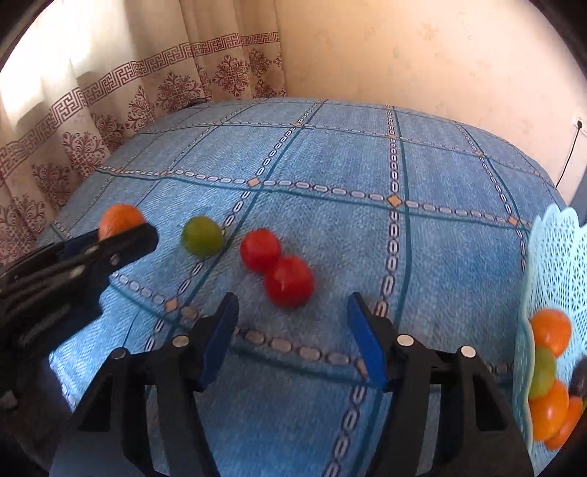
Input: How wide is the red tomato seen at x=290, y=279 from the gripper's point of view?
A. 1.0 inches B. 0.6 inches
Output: A. 1.0 inches
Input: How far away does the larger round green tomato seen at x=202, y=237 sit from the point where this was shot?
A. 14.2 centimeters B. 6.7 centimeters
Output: A. 14.2 centimeters
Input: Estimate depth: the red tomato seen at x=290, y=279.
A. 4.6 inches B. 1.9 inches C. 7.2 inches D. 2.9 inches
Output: A. 4.6 inches
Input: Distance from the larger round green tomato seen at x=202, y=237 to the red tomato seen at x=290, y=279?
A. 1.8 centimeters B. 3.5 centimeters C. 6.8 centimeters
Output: C. 6.8 centimeters
